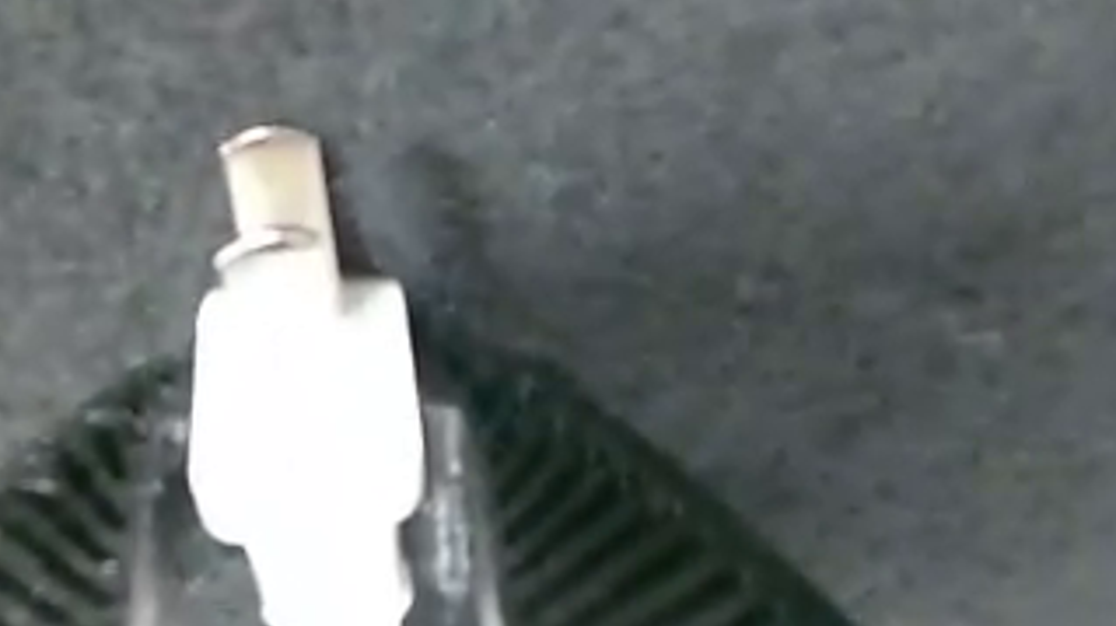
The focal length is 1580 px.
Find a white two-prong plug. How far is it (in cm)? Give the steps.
Position in the image: (295, 456)
Edges: (187, 452), (424, 465)
Size in pixels = sqrt((424 - 187)^2 + (465 - 452)^2) = 237 px
Physical size: about 1.8 cm
Distance = focal length * physical size / size in pixels = 1580 * 1.8 / 237 = 12.0 cm
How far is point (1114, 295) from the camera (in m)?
0.14
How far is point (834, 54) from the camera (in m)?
0.13
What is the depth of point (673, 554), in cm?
10.1
